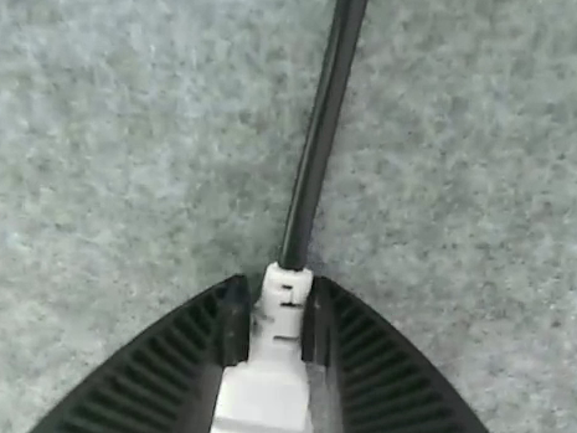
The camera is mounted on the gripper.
Prompt: So how far away from us is the white two-prong plug at [263, 385] in this picture? Use inches. No need to be exact. Answer in JSON.
Response: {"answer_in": 5}

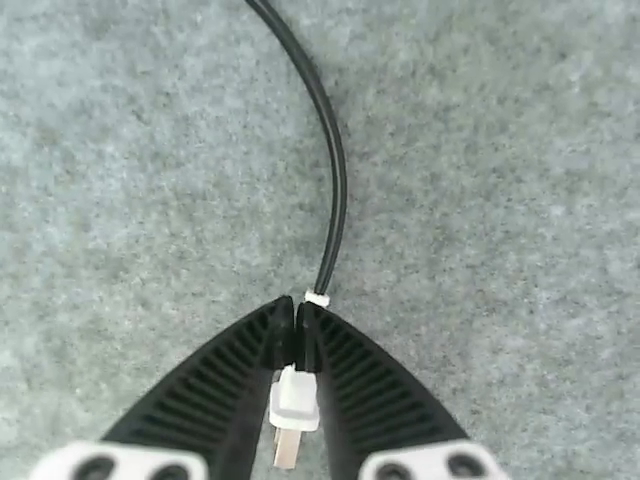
Prompt: So how far away from us is the white two-prong plug at [295, 399] in this picture? Use inches. No need to be exact. Answer in JSON.
Response: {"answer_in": 5}

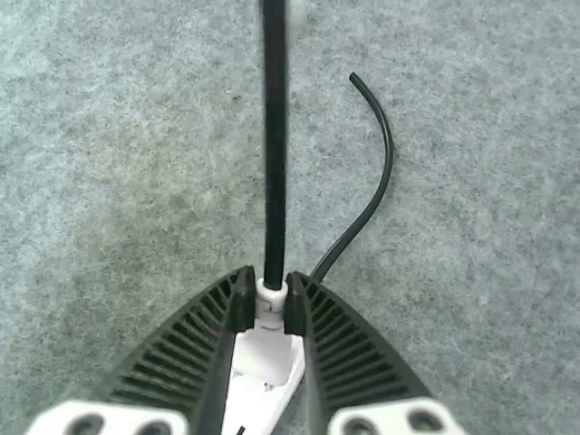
Prompt: So how far away from us is the white two-prong plug at [269, 292] in this picture? Use inches. No need to be exact. Answer in JSON.
Response: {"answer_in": 5}

